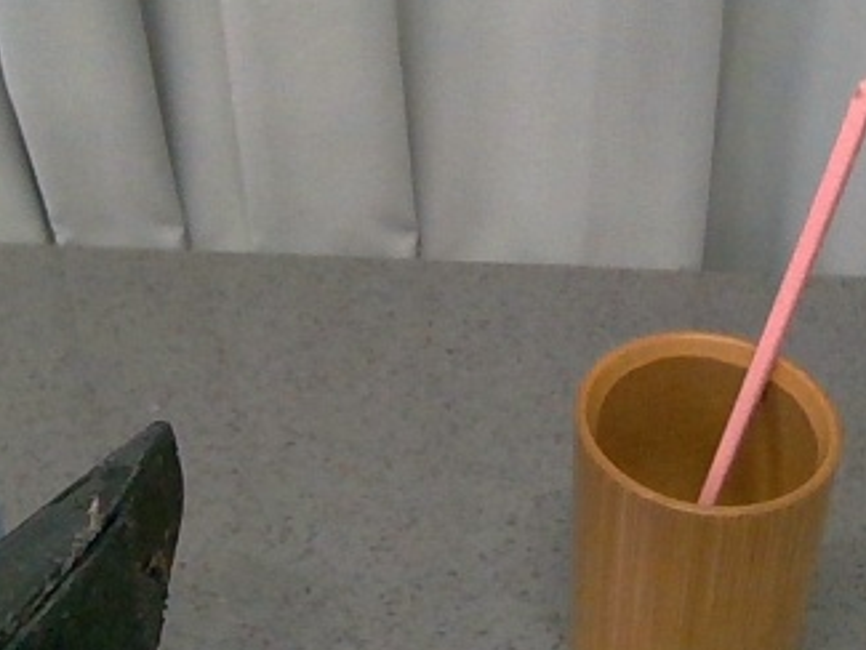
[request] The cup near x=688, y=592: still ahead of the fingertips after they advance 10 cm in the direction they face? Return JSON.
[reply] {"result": true}
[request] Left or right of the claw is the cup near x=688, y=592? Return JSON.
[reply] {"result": "right"}
